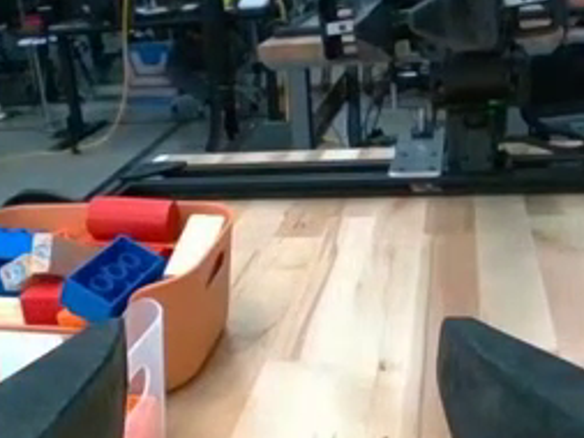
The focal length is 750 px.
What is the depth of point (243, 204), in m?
0.721
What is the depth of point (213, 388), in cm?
43.4
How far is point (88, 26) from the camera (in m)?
4.222
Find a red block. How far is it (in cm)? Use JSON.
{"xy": [130, 217], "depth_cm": 52.2}
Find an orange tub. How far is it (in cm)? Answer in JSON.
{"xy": [192, 296], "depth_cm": 44.4}
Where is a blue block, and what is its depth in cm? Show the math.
Location: (125, 266)
Endpoints: (76, 312), (145, 247)
Span in the image = sqrt((145 - 76)^2 + (312 - 247)^2) = 95 px
True span: about 5.9 cm
Distance from the camera = focal length * true span / span in the image = 750 * 5.9 / 95 = 46.6 cm
